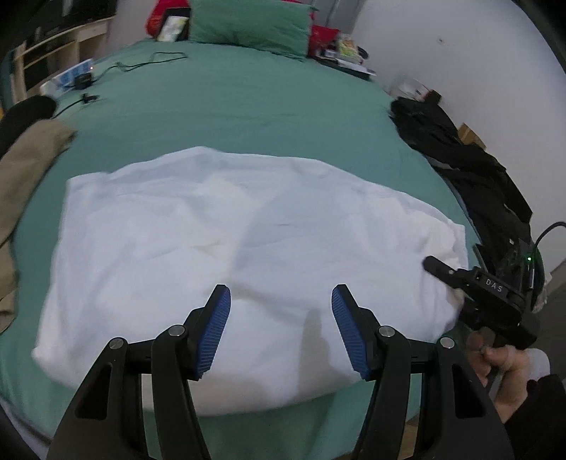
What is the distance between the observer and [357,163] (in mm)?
333

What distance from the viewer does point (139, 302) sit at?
0.123 metres

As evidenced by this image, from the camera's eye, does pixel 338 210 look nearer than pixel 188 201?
No

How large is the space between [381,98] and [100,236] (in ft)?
3.615

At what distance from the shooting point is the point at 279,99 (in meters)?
0.407

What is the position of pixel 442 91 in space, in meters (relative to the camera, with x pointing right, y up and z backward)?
(1.658, 1.427, -1.408)

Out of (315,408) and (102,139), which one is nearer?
(315,408)

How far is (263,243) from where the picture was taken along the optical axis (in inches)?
6.56

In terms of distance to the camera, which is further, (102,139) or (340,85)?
(340,85)

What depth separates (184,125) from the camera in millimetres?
273

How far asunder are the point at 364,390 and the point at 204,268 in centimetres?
16.2

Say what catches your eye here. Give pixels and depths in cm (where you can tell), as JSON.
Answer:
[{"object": "green pillow", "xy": [247, 25]}, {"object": "tan garment", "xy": [21, 170]}, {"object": "green bed", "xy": [247, 105], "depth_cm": 35.2}, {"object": "white garment", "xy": [247, 247], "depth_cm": 16.1}]

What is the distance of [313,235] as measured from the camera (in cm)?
18.7

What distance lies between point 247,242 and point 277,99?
376 millimetres

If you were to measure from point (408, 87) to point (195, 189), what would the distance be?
2397 millimetres

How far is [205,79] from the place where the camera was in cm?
40.1

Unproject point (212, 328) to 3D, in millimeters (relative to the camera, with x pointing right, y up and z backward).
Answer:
(-29, -42, -84)

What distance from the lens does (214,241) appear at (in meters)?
0.156
